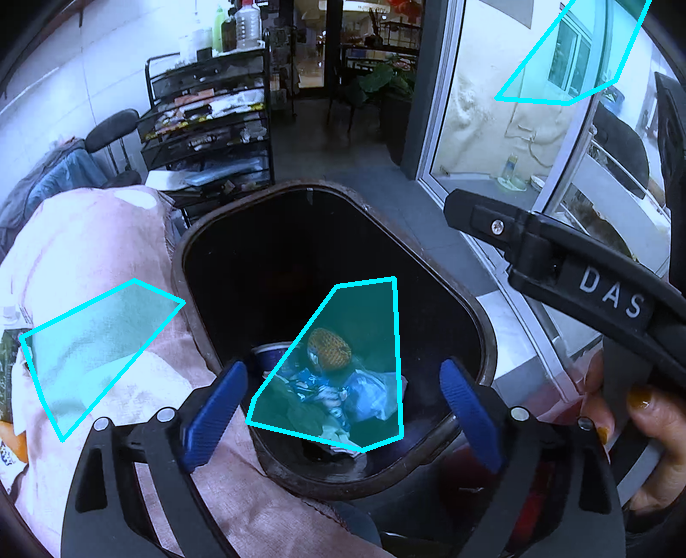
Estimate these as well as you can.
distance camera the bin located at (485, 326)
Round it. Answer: Around 0.19 m.
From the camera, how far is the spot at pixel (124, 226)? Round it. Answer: The spot at pixel (124, 226) sits about 0.19 m away.
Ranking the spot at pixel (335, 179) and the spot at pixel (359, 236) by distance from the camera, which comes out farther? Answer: The spot at pixel (335, 179) is more distant.
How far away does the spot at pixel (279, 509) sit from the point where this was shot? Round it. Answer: 0.10 m or so.
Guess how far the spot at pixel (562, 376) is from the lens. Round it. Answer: I'd say 0.76 m.
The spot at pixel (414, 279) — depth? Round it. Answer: Its depth is about 0.25 m.
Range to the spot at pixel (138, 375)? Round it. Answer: 0.10 m, roughly.
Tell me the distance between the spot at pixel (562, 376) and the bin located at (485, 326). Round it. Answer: About 1.02 m.
